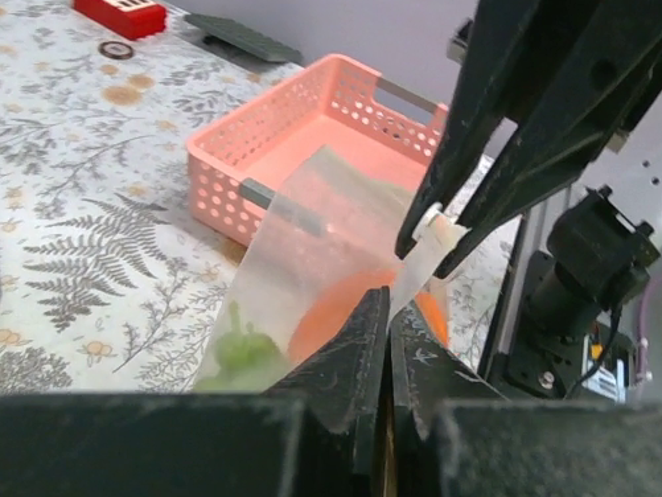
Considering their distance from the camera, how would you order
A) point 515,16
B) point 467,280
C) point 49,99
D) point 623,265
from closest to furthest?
point 515,16, point 623,265, point 467,280, point 49,99

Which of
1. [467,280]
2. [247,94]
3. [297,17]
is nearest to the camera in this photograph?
[467,280]

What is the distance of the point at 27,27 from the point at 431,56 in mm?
508

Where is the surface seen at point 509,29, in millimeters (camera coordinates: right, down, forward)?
(52, -64, 158)

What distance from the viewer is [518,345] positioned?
0.518 metres

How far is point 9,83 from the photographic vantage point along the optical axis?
2.051 feet

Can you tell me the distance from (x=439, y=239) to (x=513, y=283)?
44.2 cm

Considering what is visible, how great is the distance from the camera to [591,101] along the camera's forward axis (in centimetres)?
15.4

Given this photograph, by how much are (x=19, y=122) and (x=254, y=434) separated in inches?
25.23

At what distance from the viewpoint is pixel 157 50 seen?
0.750 m

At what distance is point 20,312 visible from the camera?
437mm

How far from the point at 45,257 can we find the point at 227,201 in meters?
0.147

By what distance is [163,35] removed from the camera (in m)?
0.784

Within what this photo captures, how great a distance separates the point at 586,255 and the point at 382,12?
0.480 meters

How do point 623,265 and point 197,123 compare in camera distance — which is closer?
point 623,265

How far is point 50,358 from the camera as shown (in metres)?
0.417

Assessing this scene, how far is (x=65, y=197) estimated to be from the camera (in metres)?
0.529

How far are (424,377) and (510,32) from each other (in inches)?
4.50

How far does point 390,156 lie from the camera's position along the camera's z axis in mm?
708

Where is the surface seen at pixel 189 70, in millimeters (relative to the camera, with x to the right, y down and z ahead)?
(-176, -225, 735)

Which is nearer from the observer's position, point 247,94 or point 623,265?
point 623,265

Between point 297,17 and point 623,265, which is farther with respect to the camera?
point 297,17

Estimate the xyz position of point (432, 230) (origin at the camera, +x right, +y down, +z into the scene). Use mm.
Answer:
(32, -6, 177)
